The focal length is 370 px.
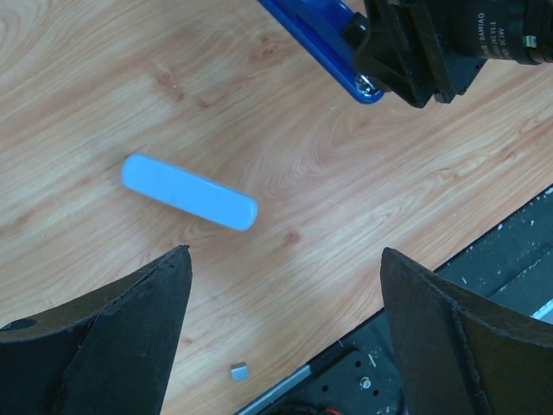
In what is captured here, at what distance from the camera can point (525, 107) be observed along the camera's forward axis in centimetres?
39.4

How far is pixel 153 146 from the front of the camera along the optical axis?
0.313 metres

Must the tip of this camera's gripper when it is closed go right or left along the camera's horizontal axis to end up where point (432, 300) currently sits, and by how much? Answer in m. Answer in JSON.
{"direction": "right", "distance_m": 0.037}

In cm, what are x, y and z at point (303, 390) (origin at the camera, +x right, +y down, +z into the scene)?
(2.6, 17.7, 35.9)

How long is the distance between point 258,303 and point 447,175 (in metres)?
0.231

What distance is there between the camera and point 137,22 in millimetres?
302

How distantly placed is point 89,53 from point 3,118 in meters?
0.081

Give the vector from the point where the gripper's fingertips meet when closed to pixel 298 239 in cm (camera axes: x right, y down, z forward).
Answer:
(1.7, 1.1, 20.1)

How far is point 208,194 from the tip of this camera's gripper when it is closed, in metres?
0.144

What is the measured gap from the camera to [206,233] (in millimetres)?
330

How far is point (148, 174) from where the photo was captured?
0.277 metres

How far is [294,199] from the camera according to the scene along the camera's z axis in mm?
346

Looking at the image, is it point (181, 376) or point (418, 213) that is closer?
point (181, 376)

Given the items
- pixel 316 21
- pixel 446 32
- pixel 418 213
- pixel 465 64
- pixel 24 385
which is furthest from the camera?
pixel 418 213

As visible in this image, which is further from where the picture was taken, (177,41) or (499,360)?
(177,41)

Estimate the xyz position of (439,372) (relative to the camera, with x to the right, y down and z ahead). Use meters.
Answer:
(0.040, 0.041, 0.090)

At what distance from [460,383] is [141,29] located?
0.323 meters

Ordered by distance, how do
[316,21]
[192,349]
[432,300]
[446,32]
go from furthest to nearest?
1. [192,349]
2. [316,21]
3. [446,32]
4. [432,300]

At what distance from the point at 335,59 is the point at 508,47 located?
15.5 cm

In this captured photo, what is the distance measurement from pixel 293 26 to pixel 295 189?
139 mm

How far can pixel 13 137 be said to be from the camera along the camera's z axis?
0.290m

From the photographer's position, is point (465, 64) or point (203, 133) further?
point (203, 133)

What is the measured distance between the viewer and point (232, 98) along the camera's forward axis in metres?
0.324

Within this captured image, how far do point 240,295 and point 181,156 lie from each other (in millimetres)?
135

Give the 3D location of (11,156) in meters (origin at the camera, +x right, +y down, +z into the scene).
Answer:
(-0.203, -0.039, 0.291)

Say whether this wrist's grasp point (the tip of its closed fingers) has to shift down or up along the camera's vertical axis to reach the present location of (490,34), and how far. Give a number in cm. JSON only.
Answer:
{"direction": "up", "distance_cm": 10.3}

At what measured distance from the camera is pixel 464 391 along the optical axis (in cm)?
7.8
